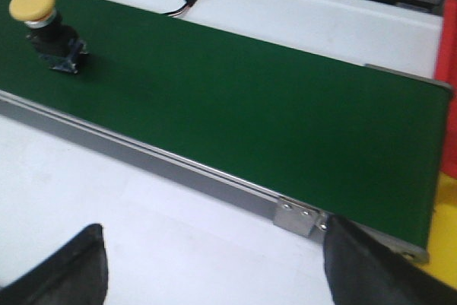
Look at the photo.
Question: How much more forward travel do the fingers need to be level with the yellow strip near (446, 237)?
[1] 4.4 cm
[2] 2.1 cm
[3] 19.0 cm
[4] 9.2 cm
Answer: [3]

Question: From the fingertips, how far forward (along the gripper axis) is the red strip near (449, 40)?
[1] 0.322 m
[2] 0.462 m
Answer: [1]

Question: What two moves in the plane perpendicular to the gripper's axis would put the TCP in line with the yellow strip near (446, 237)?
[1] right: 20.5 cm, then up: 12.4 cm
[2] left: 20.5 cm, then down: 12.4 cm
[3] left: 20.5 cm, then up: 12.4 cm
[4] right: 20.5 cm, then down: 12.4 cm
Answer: [4]

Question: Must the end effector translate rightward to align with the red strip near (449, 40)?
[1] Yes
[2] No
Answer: [1]

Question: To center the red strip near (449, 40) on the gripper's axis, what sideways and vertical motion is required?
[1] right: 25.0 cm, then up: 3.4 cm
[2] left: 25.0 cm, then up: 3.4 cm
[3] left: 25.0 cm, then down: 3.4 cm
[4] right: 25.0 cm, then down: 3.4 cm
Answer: [1]

